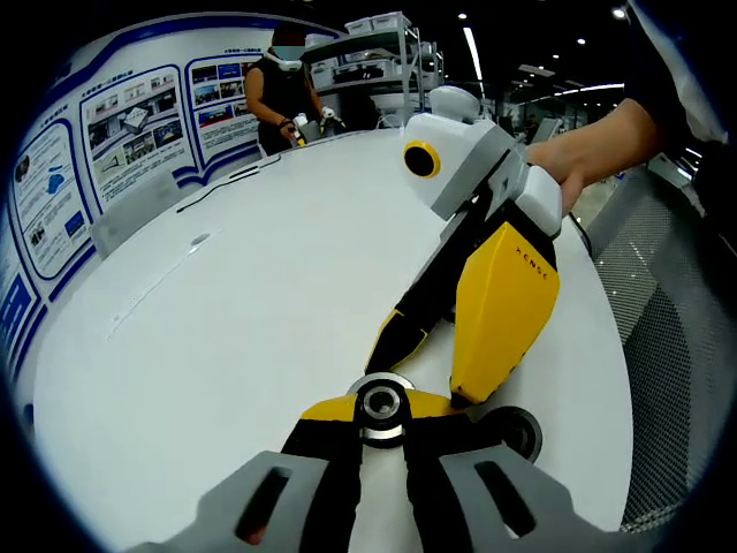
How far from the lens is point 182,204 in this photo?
62.6 cm

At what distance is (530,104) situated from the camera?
161.90 inches

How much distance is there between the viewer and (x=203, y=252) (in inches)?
12.23

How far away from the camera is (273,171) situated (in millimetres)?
697

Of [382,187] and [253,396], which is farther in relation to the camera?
[382,187]

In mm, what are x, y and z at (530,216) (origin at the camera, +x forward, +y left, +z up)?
(72, -55, 24)

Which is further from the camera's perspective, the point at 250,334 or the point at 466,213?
the point at 250,334

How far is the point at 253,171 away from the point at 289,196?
0.470 metres

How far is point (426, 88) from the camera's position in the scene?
2.482 m

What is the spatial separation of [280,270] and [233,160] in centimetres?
234.0

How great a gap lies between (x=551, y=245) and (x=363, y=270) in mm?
185

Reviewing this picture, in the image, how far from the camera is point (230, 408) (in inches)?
5.18

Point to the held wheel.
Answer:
(382, 400)

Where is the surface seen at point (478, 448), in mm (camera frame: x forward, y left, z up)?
(56, -31, -50)

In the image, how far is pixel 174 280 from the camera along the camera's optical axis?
0.857 ft

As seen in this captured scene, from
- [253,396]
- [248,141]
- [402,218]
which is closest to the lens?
[253,396]

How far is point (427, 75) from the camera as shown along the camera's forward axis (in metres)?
2.347

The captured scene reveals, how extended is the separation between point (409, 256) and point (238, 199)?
0.474 meters
